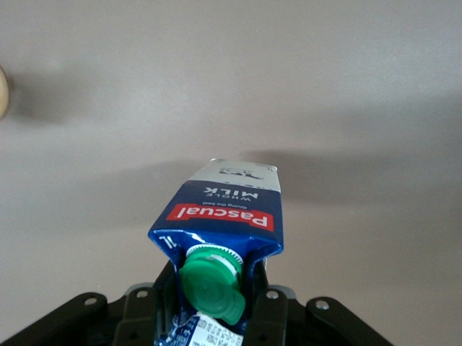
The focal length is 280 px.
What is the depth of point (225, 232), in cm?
13.0
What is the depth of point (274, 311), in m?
0.104
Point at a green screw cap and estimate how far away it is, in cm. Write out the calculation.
Position in the image: (211, 273)
Opposite edges: (202, 311), (228, 250)
Apparent size = sqrt((228 - 202)**2 + (311 - 250)**2) = 66 px
True size ~ 3.2 cm
Depth = focal length * true size / apparent size = 280 * 3.2 / 66 = 13.6 cm
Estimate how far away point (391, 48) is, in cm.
38.5
